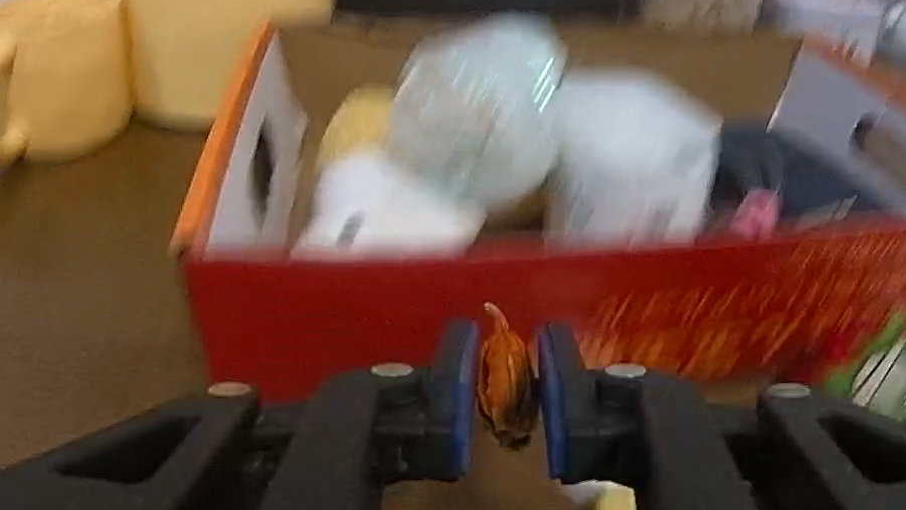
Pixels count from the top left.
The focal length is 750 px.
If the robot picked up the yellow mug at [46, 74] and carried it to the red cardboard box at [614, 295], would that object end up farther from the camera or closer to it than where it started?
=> closer
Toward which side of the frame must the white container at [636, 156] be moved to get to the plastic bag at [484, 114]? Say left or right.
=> left
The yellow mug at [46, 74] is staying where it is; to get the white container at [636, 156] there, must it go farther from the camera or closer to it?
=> farther
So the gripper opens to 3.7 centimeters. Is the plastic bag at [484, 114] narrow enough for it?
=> no
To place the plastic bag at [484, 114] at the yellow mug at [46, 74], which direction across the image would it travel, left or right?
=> left
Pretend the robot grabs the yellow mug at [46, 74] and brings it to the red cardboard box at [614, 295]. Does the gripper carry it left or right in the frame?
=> right
